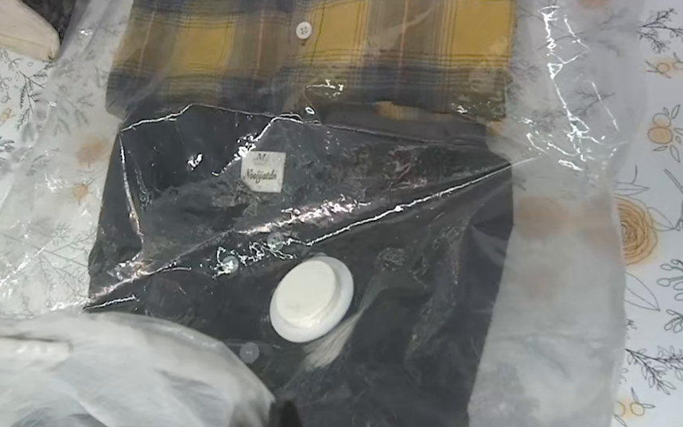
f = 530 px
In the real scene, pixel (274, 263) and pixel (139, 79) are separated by 18.5 cm, point to point.
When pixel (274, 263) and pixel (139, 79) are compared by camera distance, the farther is pixel (139, 79).
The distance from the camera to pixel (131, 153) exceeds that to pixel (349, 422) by 6.1 cm.
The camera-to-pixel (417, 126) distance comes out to 35.5 cm.
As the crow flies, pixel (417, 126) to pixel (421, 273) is 8.9 cm.
